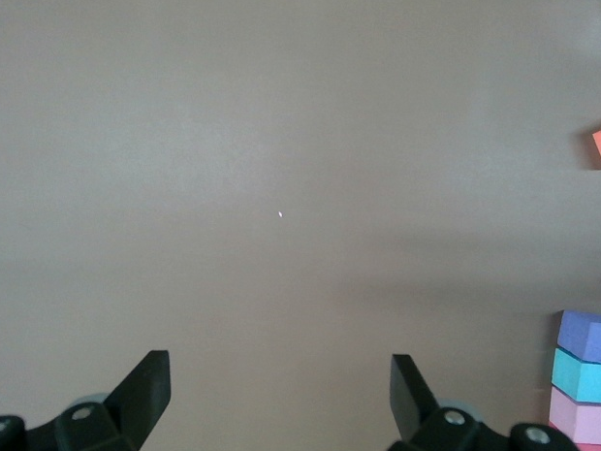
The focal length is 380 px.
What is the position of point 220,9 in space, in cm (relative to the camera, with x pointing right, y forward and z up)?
(-12.2, 57.7, 33.1)

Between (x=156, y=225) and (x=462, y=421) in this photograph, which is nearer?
(x=462, y=421)

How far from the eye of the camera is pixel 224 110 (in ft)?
1.941

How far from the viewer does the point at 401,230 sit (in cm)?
60.3

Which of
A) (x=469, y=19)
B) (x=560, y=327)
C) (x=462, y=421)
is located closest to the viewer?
(x=462, y=421)

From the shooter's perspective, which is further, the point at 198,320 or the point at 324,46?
the point at 198,320

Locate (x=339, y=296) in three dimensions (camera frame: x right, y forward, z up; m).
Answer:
(0.065, 0.616, -0.116)

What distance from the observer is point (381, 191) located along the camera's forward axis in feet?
1.961

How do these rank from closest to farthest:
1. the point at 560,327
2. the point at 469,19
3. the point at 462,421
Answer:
the point at 462,421
the point at 469,19
the point at 560,327

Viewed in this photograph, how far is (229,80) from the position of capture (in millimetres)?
587

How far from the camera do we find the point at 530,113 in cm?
58.0

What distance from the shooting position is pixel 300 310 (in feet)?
2.036

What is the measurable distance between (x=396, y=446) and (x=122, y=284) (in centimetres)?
62.7

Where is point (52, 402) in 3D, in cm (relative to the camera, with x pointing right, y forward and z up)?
(-43.1, 64.8, -30.9)

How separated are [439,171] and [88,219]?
0.572 metres

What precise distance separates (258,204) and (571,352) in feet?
1.804

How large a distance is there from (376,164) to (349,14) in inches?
9.10

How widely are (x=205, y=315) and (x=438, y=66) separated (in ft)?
1.788

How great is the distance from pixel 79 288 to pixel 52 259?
64 mm

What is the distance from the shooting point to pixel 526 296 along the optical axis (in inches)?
23.97

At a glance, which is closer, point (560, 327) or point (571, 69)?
point (571, 69)

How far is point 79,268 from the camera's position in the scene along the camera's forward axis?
623 millimetres

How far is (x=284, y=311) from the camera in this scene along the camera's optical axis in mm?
621
